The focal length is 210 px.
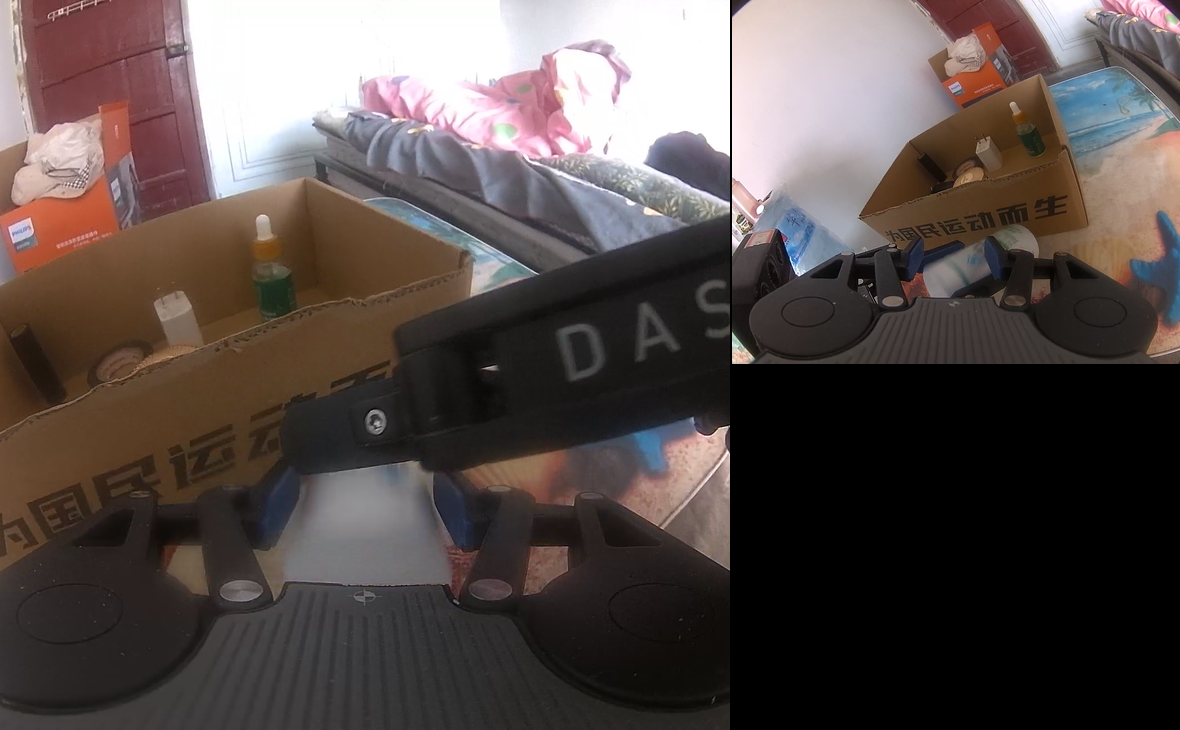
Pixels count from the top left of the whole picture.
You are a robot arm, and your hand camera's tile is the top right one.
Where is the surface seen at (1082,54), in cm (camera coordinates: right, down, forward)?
(116.8, -124.2, 133.9)

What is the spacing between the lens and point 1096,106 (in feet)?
1.00

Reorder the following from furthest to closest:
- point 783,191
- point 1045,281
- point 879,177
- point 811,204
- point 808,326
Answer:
point 879,177, point 811,204, point 783,191, point 1045,281, point 808,326

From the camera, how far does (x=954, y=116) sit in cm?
37.0

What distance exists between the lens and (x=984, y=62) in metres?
1.09

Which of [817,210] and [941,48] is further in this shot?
[941,48]

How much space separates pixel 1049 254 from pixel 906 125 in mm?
1138

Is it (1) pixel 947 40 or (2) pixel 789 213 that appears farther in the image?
(1) pixel 947 40

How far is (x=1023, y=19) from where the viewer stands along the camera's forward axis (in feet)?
4.26

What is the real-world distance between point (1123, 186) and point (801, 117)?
1.07 m

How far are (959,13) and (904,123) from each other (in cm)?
133.3

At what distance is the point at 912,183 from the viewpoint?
415mm

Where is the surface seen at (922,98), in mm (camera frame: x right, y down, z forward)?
(-214, -620, 1301)

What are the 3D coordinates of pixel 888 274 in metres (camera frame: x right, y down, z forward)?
(-0.026, 0.033, 0.075)

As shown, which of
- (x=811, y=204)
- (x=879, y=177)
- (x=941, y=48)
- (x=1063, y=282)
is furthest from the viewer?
(x=941, y=48)

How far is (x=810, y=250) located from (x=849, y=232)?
352mm

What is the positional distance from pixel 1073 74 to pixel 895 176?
1.75m

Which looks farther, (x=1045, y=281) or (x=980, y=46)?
(x=980, y=46)

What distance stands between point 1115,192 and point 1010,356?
238 mm

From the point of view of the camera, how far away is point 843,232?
2.625ft

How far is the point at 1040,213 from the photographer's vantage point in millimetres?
190

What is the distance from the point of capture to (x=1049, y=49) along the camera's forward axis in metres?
1.44

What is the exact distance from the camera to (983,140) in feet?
1.19
